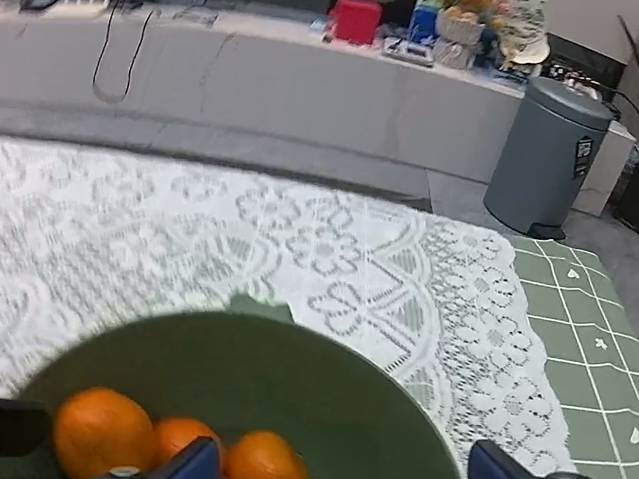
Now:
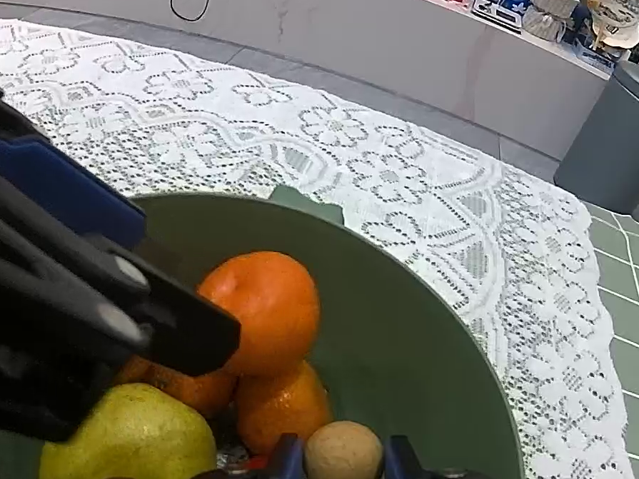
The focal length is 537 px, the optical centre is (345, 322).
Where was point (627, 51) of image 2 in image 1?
[537, 66]
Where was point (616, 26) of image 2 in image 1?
[523, 43]
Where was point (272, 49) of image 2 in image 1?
[196, 118]
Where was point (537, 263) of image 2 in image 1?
[469, 305]
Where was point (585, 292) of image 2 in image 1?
[516, 323]
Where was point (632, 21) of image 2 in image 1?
[538, 35]
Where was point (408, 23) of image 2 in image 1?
[323, 75]
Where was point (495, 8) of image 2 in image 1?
[405, 46]
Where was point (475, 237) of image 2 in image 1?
[409, 293]
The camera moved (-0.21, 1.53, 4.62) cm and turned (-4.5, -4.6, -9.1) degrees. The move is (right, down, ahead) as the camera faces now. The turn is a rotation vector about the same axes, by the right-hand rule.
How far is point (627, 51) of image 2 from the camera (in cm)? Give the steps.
Match in image 1: (537, 66)
Lens distortion: too large to triangulate
Depth by eye ≈ 129.2 cm
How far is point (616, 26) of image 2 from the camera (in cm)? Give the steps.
Match in image 1: (523, 43)
Lens distortion: too large to triangulate
Depth by eye ≈ 126.6 cm
